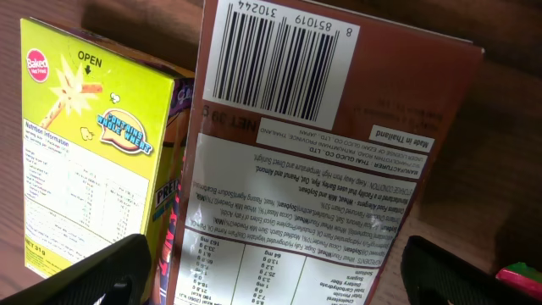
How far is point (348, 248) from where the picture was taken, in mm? 85 mm
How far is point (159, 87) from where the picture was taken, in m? 0.105 m
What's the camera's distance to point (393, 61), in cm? 6.9 cm
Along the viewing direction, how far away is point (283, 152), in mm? 77 mm
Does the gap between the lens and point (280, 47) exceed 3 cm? yes
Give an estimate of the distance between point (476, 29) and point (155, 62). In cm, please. 11.8 cm
